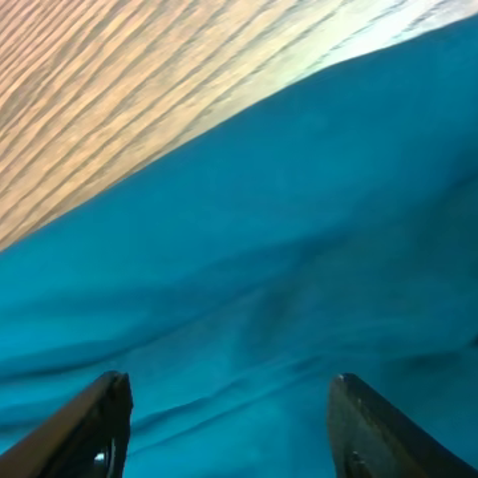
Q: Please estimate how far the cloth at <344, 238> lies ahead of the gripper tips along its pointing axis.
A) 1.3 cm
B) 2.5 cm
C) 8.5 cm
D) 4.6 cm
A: C
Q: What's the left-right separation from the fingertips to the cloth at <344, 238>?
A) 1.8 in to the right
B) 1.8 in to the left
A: A
